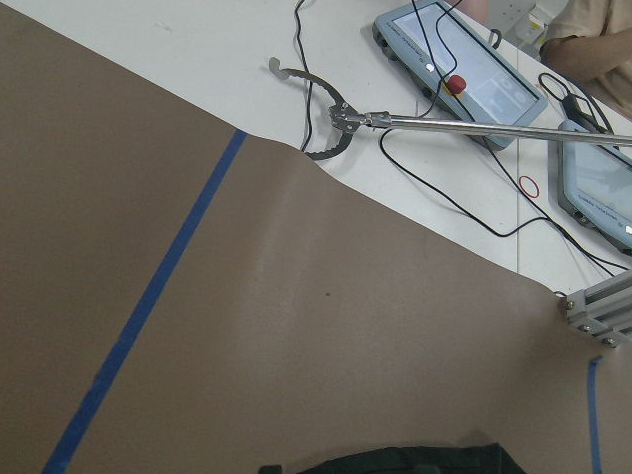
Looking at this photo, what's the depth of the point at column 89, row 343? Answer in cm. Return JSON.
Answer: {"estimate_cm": 28.6}
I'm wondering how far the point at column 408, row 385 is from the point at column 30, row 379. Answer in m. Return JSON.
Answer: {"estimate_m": 0.258}
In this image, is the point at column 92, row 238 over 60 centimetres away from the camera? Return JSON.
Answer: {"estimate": false}
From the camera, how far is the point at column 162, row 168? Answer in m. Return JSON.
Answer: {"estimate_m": 0.367}
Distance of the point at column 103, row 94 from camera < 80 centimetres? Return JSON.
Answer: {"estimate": true}
